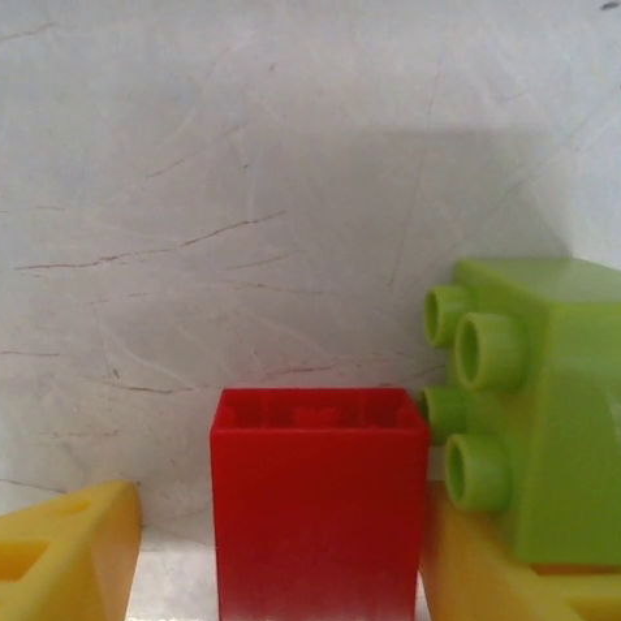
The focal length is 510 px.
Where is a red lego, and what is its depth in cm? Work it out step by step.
Location: (320, 468)
Edges: (214, 507), (423, 507)
Size in pixels = 423 − 214 = 209 px
Actual size ≈ 3.1 cm
Distance = focal length × actual size ÷ size in pixels = 510 × 3.1 ÷ 209 = 7.6 cm
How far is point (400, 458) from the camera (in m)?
0.072
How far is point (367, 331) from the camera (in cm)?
8.4
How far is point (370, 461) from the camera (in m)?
0.072
